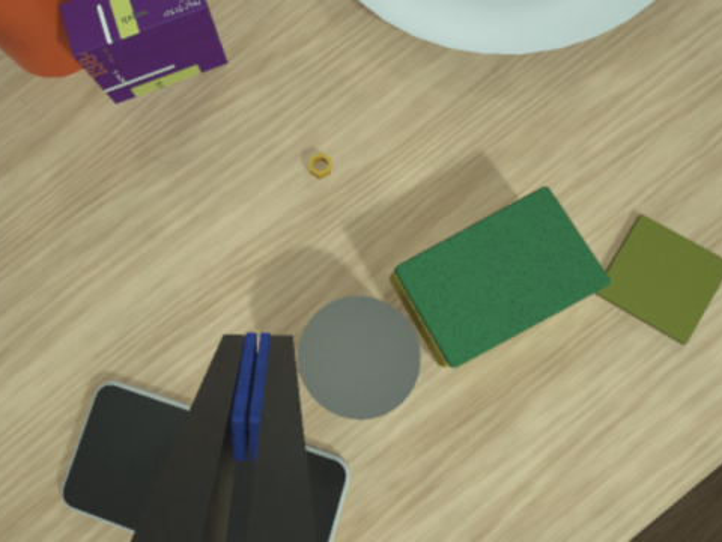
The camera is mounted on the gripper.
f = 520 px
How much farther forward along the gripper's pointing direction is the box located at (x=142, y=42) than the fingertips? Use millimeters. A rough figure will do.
219 mm
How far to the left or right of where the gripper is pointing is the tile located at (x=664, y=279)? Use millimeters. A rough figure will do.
207 mm to the right
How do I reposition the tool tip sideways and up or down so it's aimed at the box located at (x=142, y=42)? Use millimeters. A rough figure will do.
79 mm to the left, 51 mm up
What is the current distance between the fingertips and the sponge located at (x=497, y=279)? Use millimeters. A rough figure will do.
184 mm
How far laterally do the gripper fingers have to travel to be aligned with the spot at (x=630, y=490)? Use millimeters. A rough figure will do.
182 mm to the right
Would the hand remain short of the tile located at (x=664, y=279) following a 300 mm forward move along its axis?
no
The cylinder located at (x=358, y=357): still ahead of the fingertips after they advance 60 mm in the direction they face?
yes
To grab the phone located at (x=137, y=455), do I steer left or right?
left
